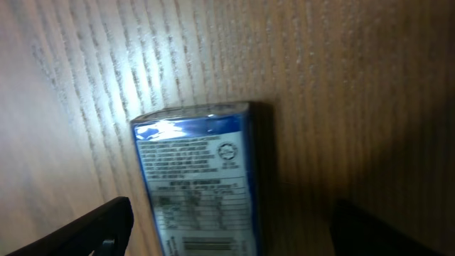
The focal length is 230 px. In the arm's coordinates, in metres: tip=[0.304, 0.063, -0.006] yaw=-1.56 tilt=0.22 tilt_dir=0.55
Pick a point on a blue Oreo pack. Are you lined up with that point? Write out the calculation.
Blue Oreo pack: at (192, 139)
Going straight down, the gripper lands at: (227, 210)
Error right in the image ≈ -0.011 m
Error up in the image ≈ 0.034 m
Image right, in the arm's axes = (cos(yaw), sin(yaw)) = (cos(-1.56), sin(-1.56)) = (0.011, -1.000)
Image up, in the arm's axes = (-sin(yaw), cos(yaw)) = (1.000, 0.011)
Move = error right × image right + error up × image up = -0.011 × (0.011, -1.000) + 0.034 × (1.000, 0.011) = (0.034, 0.011) m
Goal = tip + move = (0.304, 0.063) + (0.034, 0.011) = (0.338, 0.074) m
Length of the move = √(0.034² + 0.011²) = 0.036 m
Lined up (within 0.02 m)? 0.036 ≥ 0.02, so no
